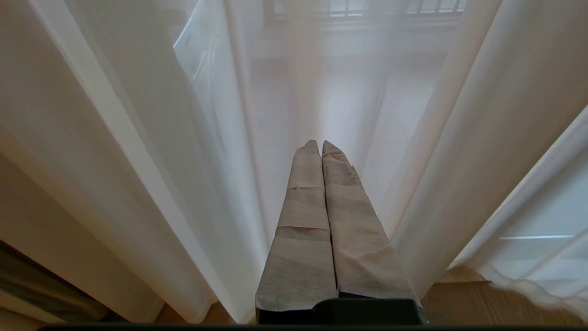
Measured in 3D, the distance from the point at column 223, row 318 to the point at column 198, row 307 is 4 in.
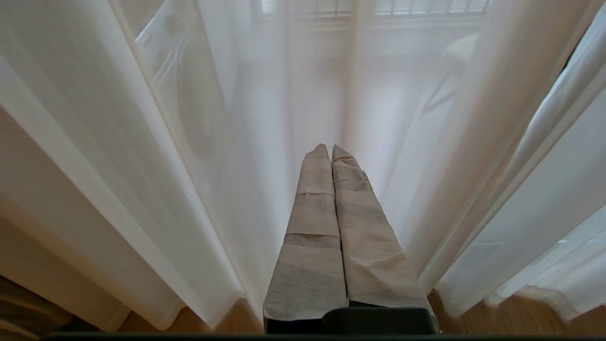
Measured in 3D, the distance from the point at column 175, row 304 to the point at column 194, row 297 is 6 in.
